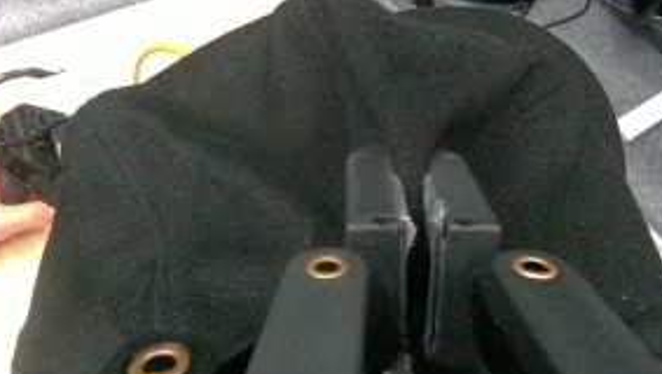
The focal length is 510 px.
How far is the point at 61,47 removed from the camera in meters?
0.55

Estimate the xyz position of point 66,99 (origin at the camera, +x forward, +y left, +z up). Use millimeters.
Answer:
(385, 198, 66)

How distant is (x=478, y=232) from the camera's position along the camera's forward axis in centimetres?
7.9

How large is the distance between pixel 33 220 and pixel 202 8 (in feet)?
1.07

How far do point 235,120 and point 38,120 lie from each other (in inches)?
11.16

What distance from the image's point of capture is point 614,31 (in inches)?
66.95

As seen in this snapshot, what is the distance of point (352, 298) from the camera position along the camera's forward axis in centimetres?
6.7

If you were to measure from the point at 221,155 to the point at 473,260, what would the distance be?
96 millimetres

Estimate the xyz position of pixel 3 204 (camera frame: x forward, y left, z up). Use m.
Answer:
(0.403, 0.255, -0.013)

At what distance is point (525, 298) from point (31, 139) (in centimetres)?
39.4

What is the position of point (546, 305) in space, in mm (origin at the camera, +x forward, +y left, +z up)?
(64, -27, -15)

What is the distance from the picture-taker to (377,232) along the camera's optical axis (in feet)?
0.27

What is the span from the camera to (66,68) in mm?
532

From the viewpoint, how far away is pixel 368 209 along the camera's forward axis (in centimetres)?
8.6

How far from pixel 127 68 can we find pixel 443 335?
54.1 cm

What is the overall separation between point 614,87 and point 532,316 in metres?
1.75

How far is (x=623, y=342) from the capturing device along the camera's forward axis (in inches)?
2.25

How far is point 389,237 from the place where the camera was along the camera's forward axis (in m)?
0.08
